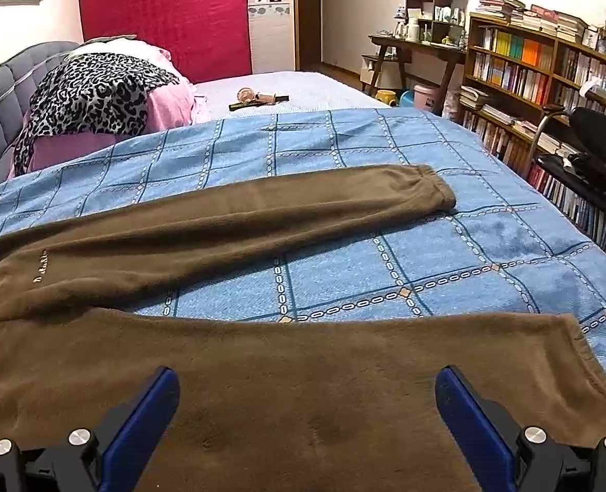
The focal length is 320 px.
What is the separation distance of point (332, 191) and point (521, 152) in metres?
2.048

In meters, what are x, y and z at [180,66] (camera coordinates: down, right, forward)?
(-1.908, -1.265, 2.778)

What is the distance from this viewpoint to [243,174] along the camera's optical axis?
0.564 meters

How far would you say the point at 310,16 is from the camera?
15.829 ft

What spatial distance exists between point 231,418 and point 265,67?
3833mm

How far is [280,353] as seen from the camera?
0.855 ft

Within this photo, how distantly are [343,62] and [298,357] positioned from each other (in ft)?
17.606

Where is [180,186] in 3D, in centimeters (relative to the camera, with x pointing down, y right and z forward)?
(-11.3, -22.3, 54.8)

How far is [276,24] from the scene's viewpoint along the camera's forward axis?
10.151 ft

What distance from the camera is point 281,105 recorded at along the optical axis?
5.101 feet

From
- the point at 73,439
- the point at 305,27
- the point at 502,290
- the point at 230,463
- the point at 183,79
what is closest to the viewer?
the point at 73,439

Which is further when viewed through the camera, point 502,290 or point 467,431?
point 502,290

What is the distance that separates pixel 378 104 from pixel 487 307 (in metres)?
1.592

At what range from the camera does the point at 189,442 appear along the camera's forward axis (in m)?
0.199

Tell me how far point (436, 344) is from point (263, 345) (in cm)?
15.3

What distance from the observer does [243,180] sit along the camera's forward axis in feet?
1.755

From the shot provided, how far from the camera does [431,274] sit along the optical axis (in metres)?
0.350

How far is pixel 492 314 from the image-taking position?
10.50 inches

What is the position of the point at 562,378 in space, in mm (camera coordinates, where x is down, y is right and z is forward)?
(117, 249, 208)

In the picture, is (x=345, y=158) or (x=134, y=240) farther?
(x=345, y=158)

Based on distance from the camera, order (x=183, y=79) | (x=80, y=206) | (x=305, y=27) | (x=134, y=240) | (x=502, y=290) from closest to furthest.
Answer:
1. (x=502, y=290)
2. (x=134, y=240)
3. (x=80, y=206)
4. (x=183, y=79)
5. (x=305, y=27)

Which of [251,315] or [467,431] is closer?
[467,431]

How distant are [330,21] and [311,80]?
12.129 feet
